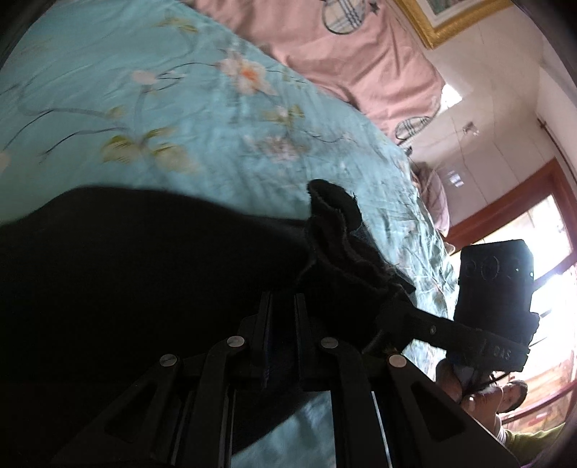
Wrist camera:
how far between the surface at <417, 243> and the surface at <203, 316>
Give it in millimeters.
435 mm.
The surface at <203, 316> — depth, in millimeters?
125 mm.
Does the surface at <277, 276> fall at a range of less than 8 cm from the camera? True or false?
False.
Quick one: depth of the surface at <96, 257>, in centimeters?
9.4 cm.
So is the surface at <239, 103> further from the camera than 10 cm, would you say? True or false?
True.
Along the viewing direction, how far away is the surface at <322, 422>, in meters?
0.135 m.
